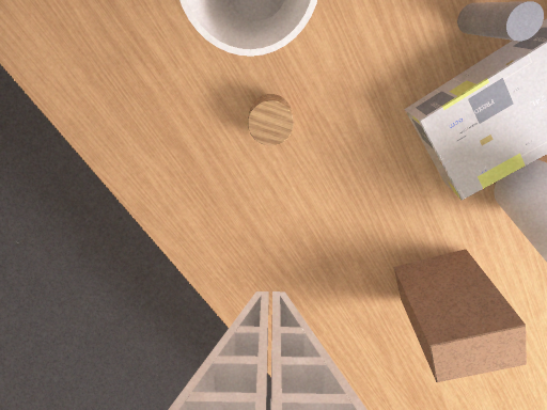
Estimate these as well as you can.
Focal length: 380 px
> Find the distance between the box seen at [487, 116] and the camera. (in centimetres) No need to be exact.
about 26 cm
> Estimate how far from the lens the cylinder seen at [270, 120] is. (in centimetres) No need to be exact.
about 27 cm
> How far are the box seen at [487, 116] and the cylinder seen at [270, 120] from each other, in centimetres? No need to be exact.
about 15 cm
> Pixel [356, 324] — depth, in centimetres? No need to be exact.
about 39 cm
